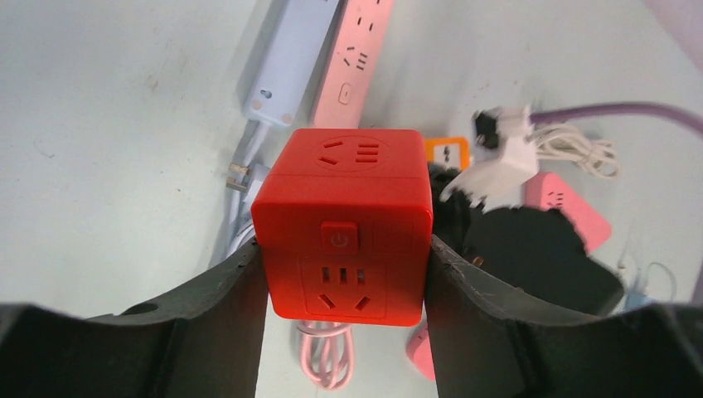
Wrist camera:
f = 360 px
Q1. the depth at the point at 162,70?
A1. 29.8 cm

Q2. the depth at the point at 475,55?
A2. 42.7 cm

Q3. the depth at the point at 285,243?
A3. 12.0 cm

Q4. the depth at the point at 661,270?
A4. 62.8 cm

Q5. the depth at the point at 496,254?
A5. 17.2 cm

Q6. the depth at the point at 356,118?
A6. 34.1 cm

